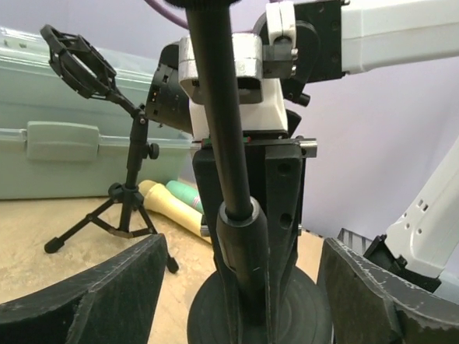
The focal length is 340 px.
### From the camera's perspective, should a hand pushing the small tripod at (89, 79) sideways toward the gripper start on its left or right side?
left

### If the small tripod at (89, 79) is the target, is a rightward correction in the camera view the wrong move?
yes

### If only the right half of the picture were blacked out, would the cream microphone at (160, 202) be mostly blacked out too?
no

### If this image is rotated 90 degrees clockwise, would the cream microphone at (160, 202) end up below or above the gripper?
above

